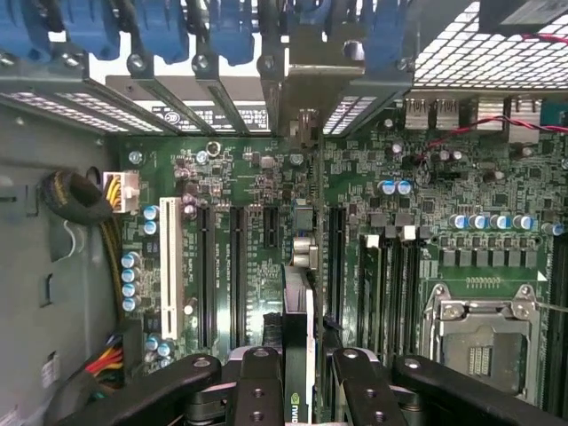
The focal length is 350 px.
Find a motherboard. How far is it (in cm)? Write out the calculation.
Location: (430, 241)
Edges: (133, 256), (550, 269)
Span in pixels = sqrt((550 - 133)**2 + (269 - 256)**2) = 417 px
True span ~ 26.5 cm
Distance = focal length * true span / span in pixels = 350 * 26.5 / 417 = 22.2 cm
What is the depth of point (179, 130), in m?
0.202
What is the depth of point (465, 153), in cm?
21.5
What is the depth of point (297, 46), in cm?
10.0
